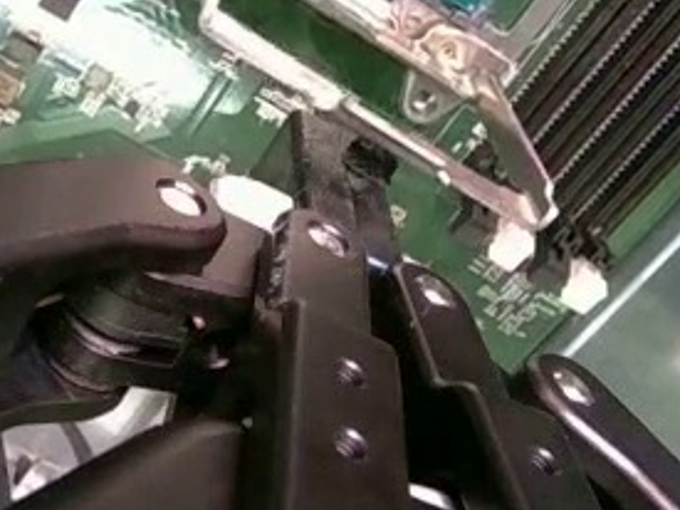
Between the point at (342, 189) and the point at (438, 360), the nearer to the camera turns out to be the point at (438, 360).
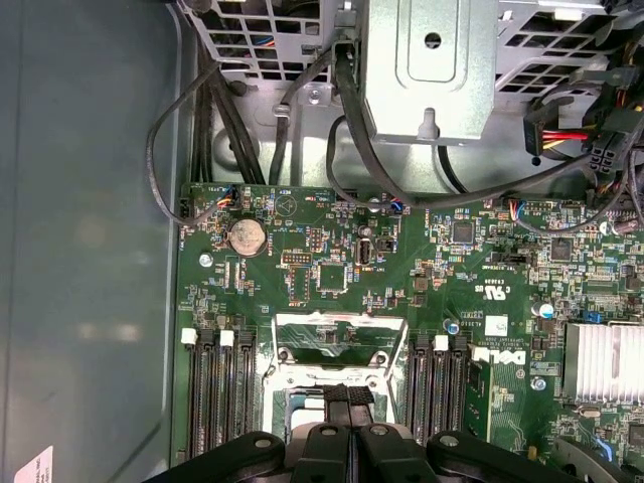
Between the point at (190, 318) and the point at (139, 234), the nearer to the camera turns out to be the point at (139, 234).
